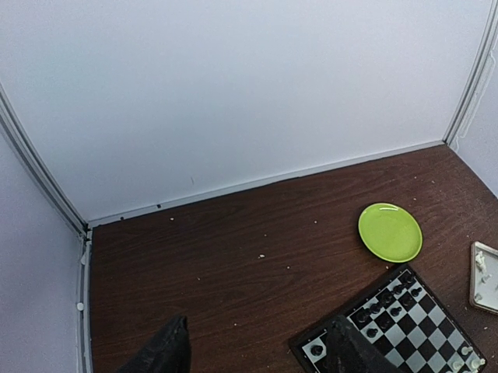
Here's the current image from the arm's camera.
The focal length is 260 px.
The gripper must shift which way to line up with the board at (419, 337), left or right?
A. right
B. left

A.

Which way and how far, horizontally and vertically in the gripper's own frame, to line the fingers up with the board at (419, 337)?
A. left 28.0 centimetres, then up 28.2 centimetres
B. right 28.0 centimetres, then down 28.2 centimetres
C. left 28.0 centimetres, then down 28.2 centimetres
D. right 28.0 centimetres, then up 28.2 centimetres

B.

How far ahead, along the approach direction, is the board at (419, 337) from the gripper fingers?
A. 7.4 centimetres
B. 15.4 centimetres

B.

